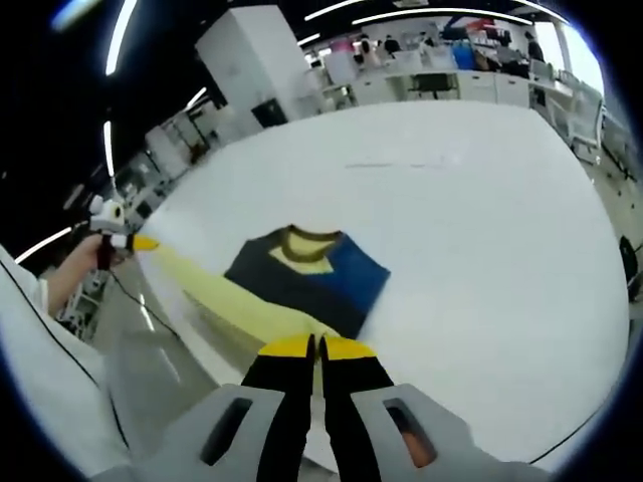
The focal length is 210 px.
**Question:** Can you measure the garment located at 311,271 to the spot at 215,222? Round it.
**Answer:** Around 46cm.

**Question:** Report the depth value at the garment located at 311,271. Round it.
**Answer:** Around 34cm.

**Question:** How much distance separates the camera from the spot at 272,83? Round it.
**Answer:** Around 221cm.

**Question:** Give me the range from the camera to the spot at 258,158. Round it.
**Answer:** Around 93cm.

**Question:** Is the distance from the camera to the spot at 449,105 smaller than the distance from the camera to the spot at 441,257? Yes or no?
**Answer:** No.

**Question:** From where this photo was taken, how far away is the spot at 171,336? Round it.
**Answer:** Around 38cm.

